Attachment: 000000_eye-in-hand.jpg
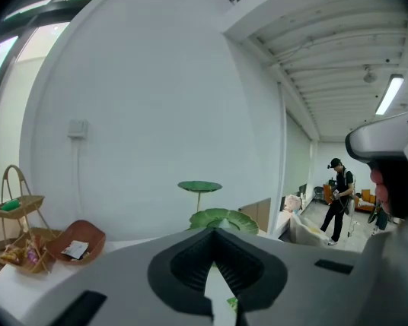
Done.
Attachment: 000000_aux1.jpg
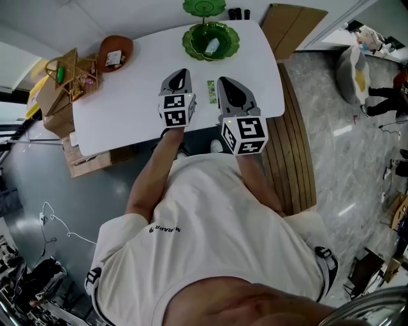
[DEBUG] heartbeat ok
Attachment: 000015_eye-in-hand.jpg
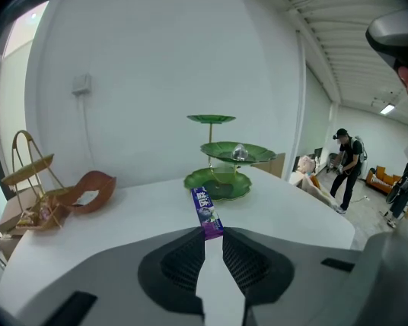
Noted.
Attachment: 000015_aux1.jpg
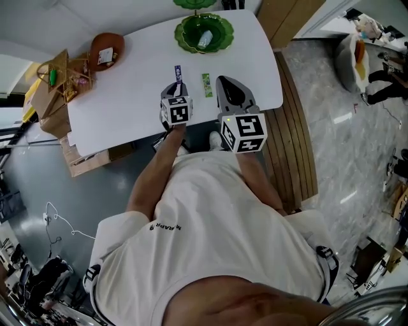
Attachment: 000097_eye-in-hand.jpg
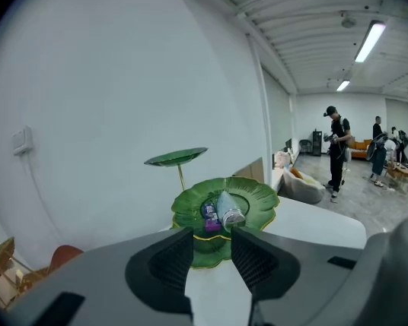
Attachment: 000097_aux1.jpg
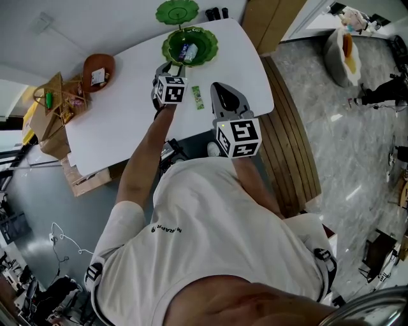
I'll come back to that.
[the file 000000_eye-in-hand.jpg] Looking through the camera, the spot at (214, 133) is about 0.77 metres away.
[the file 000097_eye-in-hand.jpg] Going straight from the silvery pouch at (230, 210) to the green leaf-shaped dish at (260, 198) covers 0.10 metres.
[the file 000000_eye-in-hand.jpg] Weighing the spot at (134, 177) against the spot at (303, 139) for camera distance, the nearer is the spot at (134, 177).
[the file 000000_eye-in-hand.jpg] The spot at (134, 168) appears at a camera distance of 0.53 metres.
